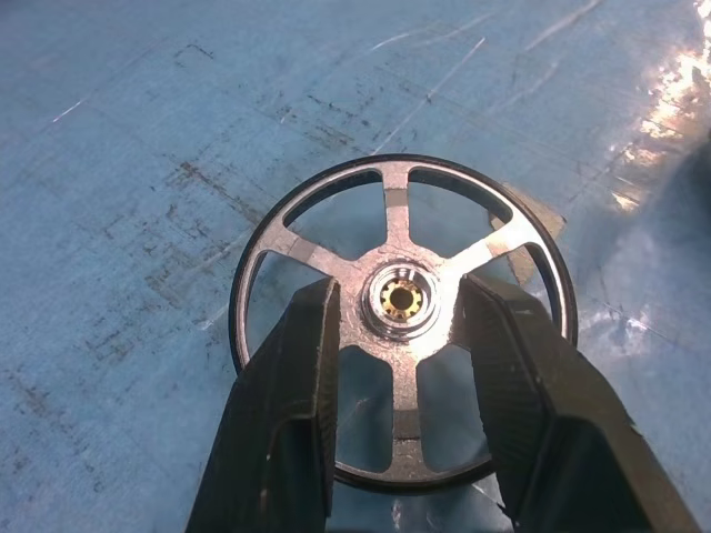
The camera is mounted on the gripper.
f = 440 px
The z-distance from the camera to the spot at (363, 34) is 19.0 cm.
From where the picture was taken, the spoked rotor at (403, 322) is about 9.4 cm away.
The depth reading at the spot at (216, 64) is 18.8 cm.
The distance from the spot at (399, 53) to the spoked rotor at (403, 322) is 13.6 cm.
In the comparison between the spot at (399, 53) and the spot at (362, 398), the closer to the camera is the spot at (362, 398).
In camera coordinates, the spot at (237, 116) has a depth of 17.3 cm.
